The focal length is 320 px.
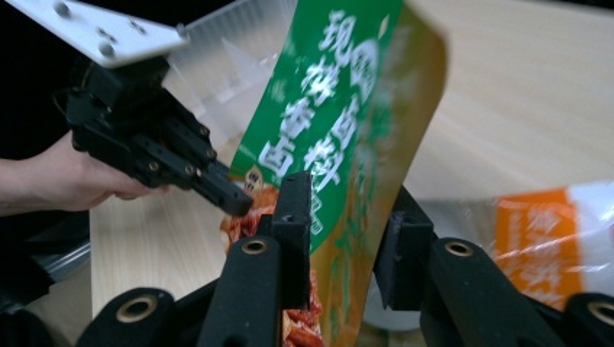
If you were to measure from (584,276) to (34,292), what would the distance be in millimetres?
716

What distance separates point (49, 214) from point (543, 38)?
1406 mm

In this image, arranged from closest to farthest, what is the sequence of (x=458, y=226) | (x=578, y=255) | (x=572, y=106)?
(x=578, y=255)
(x=458, y=226)
(x=572, y=106)

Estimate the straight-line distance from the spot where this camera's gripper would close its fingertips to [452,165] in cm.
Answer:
19.6

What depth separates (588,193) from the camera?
16.9 centimetres

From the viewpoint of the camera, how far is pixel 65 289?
0.40 meters

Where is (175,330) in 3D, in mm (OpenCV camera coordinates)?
(-24, 29, 59)

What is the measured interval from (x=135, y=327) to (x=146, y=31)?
0.21 metres

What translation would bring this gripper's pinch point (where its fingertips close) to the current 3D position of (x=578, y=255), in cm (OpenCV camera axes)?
(12.3, 3.3, 3.9)

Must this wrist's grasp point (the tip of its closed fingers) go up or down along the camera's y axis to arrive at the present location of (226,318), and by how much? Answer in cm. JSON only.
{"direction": "down", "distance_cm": 1.6}

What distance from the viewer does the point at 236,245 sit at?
0.07 metres

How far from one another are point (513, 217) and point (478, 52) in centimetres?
26.4

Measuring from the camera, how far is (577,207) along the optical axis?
16.7cm

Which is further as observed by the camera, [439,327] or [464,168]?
[464,168]

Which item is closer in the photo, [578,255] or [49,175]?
[578,255]

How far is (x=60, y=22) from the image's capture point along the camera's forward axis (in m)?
0.17

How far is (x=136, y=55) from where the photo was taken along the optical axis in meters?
0.19

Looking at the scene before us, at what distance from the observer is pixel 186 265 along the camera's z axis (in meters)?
0.28

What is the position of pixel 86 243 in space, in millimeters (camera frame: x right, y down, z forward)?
(-873, 279, 1237)

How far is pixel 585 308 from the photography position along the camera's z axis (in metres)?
0.06

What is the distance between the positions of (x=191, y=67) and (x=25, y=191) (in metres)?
0.24

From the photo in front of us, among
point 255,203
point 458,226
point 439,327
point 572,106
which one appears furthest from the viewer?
point 572,106

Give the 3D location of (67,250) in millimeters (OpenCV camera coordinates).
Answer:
(-942, 306, 1230)

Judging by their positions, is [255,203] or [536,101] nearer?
[255,203]

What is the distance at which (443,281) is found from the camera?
0.06 metres

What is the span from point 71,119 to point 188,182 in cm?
8.5

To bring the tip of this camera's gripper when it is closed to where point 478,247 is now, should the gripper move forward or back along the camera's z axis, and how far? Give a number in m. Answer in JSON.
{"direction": "back", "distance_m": 0.044}
